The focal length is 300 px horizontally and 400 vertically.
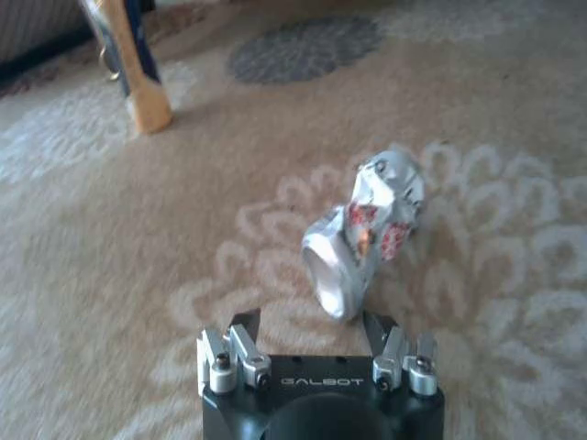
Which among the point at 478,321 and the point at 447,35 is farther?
the point at 447,35

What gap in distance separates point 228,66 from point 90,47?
2.527 feet

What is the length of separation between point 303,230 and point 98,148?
41.8 centimetres

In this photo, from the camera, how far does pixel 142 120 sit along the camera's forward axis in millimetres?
495

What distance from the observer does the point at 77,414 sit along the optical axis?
216 mm

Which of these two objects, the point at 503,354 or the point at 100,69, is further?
the point at 100,69

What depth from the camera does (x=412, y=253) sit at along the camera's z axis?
257 millimetres

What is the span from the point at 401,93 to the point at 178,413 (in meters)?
0.418

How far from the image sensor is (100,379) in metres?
0.231

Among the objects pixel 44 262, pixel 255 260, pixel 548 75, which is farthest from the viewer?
pixel 548 75

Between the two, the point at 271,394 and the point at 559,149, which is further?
the point at 559,149

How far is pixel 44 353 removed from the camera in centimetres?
25.6

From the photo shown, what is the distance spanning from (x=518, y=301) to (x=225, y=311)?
22.3 centimetres

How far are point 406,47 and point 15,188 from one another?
2.241 ft

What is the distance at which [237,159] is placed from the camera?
40.6cm

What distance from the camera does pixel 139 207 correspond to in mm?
373

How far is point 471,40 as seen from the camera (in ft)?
1.724

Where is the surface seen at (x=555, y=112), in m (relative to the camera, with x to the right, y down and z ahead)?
(0.301, -0.098, 0.351)

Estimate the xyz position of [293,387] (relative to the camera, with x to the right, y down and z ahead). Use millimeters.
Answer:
(-2, 51, 124)

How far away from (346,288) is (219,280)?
0.416ft

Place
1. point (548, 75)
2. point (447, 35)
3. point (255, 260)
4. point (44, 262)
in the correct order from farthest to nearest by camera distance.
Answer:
1. point (447, 35)
2. point (548, 75)
3. point (44, 262)
4. point (255, 260)

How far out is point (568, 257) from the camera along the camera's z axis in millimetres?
230

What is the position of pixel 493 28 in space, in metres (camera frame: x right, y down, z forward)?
(0.355, -0.265, 0.542)
